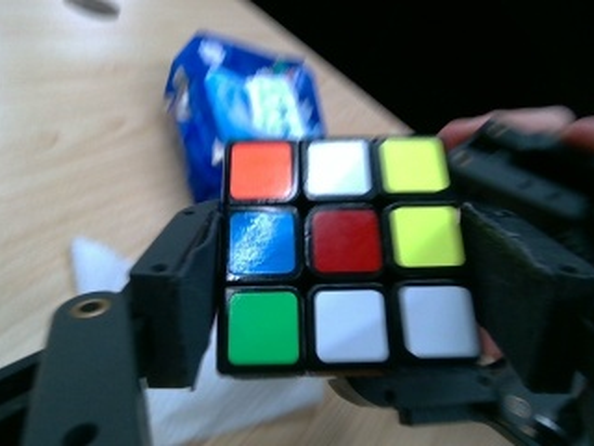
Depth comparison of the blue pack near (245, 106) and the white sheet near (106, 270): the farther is the blue pack.
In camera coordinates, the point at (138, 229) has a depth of 238 mm.
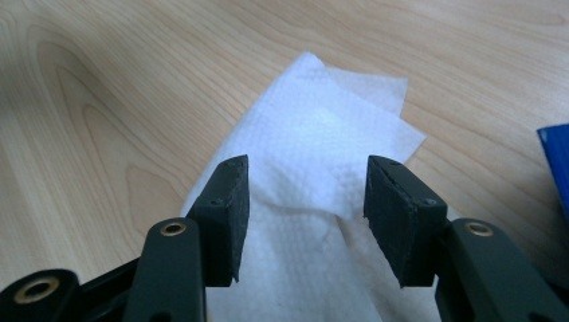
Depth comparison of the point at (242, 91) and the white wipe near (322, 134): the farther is the point at (242, 91).
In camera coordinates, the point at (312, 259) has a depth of 110 mm.
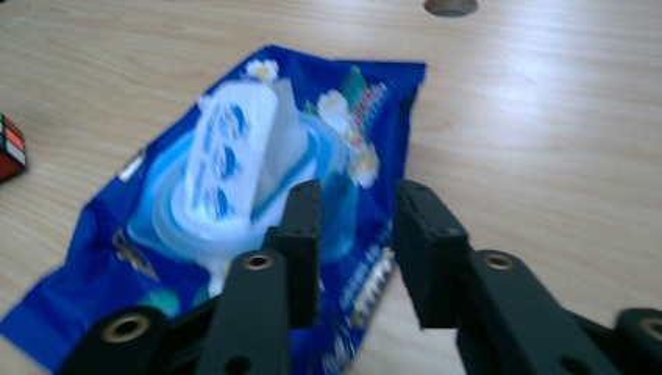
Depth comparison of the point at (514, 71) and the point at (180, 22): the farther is the point at (180, 22).
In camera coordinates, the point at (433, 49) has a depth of 279 mm.
